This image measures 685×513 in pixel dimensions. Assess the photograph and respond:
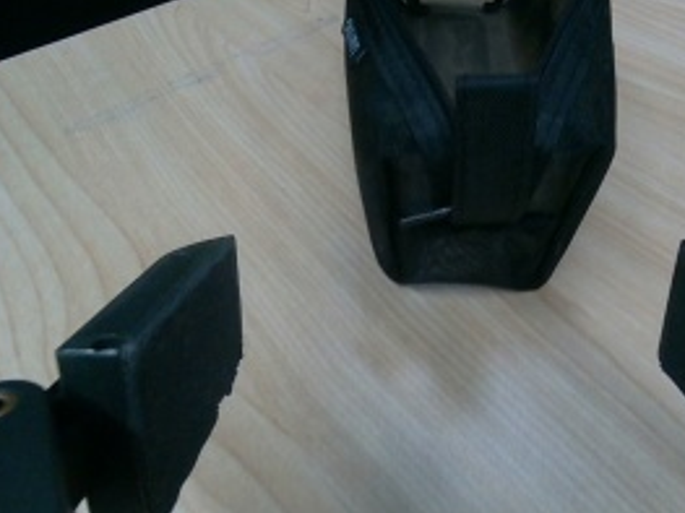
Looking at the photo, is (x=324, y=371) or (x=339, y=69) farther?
(x=339, y=69)

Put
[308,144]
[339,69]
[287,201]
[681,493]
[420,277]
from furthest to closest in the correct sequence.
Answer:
[339,69] > [308,144] > [287,201] > [420,277] > [681,493]

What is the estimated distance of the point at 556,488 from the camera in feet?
0.47

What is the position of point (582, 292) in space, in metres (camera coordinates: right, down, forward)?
(0.080, 0.012, 0.183)

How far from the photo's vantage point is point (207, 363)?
87 mm

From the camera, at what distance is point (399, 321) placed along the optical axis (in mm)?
181

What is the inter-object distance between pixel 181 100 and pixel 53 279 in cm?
10.6

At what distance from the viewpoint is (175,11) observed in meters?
0.33

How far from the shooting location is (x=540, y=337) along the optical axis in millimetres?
174

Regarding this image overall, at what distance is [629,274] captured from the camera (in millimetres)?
186

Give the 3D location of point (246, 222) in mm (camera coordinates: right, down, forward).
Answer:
(-35, -13, 215)

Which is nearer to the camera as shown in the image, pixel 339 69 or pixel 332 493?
pixel 332 493

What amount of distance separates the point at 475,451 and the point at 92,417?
0.11m

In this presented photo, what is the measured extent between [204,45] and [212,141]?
0.08 m

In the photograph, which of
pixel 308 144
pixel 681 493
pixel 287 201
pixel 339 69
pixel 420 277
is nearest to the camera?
pixel 681 493

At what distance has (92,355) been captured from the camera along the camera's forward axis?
67mm

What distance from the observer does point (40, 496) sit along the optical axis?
0.05 meters

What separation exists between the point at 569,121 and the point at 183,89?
0.19 m

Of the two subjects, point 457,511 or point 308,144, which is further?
point 308,144

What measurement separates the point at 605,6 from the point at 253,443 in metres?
0.16

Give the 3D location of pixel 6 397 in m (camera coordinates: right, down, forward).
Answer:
(-0.037, 0.016, 0.067)

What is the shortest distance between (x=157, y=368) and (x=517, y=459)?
0.11 meters

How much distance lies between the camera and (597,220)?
0.20m
